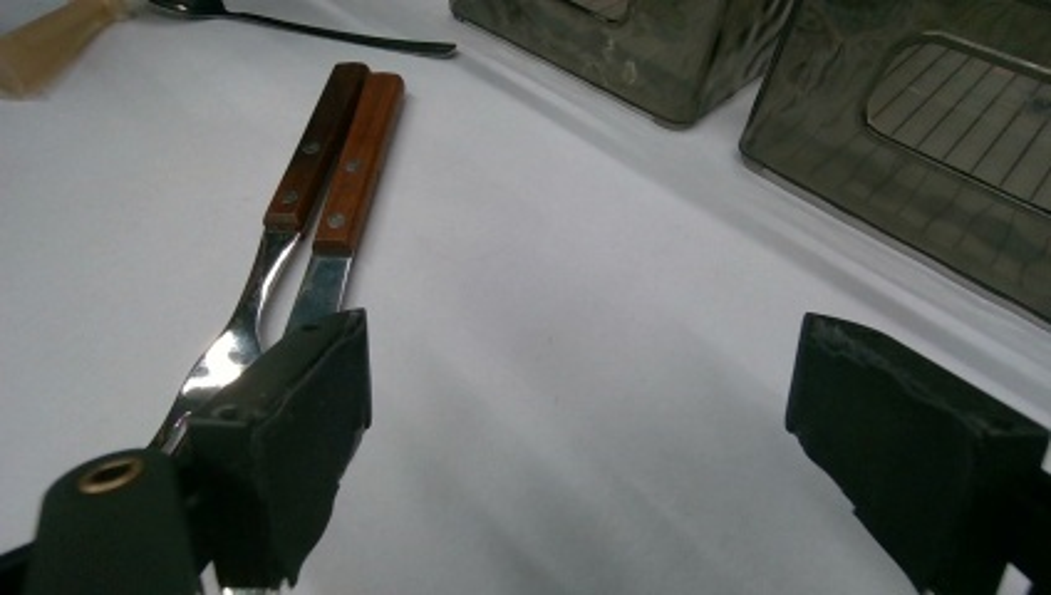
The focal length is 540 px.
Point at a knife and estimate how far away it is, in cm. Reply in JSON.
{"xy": [360, 167], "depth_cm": 18.9}
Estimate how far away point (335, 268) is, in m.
0.17
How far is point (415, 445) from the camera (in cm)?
13.8
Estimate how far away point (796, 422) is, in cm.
9.4
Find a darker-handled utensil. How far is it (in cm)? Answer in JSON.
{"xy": [427, 48], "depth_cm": 25.5}
